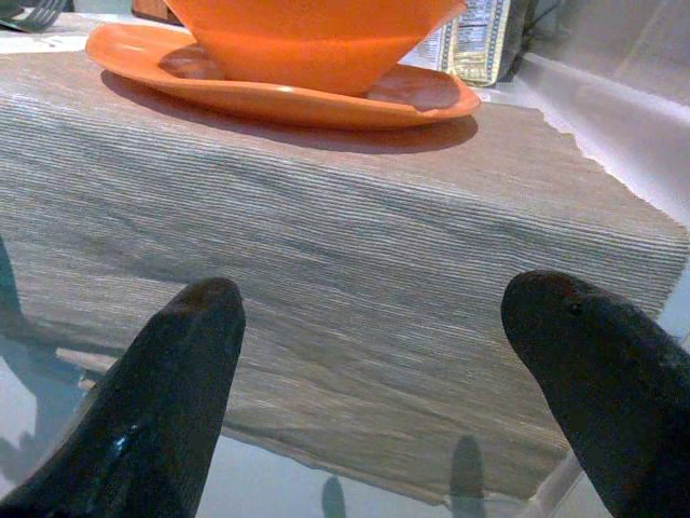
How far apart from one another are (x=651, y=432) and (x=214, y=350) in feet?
0.229

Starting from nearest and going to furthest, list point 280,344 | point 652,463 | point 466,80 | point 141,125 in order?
point 652,463, point 141,125, point 280,344, point 466,80

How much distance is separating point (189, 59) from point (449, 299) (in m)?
0.218

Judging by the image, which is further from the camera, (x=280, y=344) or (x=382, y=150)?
(x=280, y=344)

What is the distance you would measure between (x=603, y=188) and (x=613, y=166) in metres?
0.051

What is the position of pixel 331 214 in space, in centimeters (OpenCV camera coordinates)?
(-0.4, -1.4, 15.8)

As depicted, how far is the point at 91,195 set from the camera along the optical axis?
0.601ft

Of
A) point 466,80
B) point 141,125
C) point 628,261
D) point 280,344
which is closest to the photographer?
point 628,261

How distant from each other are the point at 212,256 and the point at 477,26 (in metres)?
0.383

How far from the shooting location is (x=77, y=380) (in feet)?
0.948

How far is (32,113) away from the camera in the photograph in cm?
17.5

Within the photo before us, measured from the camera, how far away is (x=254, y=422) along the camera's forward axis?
239mm

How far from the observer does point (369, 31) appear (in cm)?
19.7

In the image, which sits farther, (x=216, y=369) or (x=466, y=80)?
(x=466, y=80)

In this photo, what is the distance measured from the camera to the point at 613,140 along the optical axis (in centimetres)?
21.7

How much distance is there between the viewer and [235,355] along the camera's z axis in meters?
0.094

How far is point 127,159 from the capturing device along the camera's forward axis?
17.0 centimetres

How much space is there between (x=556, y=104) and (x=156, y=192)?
307 mm

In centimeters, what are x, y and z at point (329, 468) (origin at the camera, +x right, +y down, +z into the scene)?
(-0.8, 12.4, 25.0)

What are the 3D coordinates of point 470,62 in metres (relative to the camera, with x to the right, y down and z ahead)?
(0.131, -0.197, 0.445)

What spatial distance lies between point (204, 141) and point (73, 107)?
5.9cm

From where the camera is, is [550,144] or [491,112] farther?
[491,112]

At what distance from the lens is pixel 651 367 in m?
0.062
